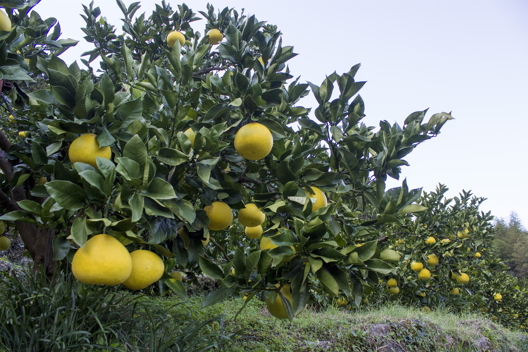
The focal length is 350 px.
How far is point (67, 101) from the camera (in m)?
0.926
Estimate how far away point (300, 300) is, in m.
0.947
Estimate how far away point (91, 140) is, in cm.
91.9
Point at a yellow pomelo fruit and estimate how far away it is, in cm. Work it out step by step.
Pixel: (102, 262)
Opposite edges: (71, 263), (131, 260)
Size in the image = √((131 - 71)² + (263 - 260)²) = 60 px
Actual size ≈ 13.4 cm
Distance = focal length × actual size / size in the image = 350 × 13.4 / 60 = 78.2 cm
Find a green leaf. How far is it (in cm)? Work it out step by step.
Pixel: (66, 194)
Opposite edges: (46, 183), (84, 203)
Size in the image = √((84 - 46)² + (203 - 183)²) = 43 px
Actual size ≈ 10.1 cm
Distance = focal length × actual size / size in the image = 350 × 10.1 / 43 = 82.2 cm
